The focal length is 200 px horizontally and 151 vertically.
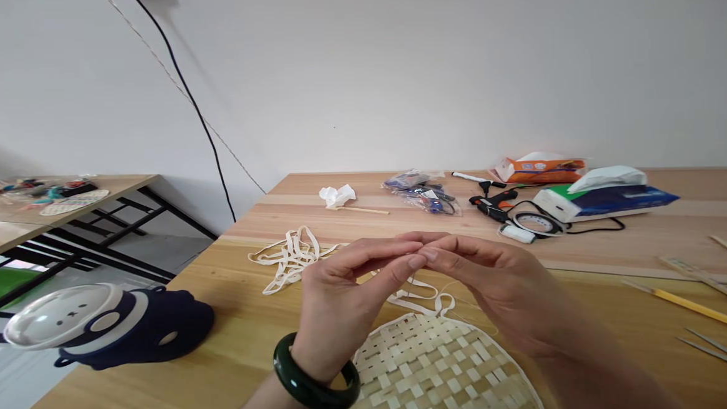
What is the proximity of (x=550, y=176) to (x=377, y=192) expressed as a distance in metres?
0.448

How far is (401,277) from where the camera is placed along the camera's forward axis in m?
0.137

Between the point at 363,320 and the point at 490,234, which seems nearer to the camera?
the point at 363,320

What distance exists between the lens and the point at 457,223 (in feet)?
1.450

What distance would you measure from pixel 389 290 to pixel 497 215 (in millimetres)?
392

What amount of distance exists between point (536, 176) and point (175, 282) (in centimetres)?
89.7

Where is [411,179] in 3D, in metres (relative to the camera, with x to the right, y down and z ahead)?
(0.122, -0.085, 0.509)

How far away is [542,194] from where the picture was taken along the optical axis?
44.0 centimetres

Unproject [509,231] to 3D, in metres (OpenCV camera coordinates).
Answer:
(0.283, 0.070, 0.386)

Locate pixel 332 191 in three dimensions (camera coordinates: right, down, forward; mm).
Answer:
(-89, -48, 556)

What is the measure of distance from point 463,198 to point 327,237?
0.362m

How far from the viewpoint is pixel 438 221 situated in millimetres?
452

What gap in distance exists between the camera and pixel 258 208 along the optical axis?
1.997 feet

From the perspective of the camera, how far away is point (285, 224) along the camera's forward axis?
1.659 ft

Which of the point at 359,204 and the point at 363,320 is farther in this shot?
the point at 359,204

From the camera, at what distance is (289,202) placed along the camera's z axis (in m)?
0.603

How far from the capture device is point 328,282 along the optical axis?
0.139 m

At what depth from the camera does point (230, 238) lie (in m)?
0.491

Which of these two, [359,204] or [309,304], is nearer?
[309,304]

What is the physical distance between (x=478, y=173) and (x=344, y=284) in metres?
0.622

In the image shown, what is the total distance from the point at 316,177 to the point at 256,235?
0.335 meters
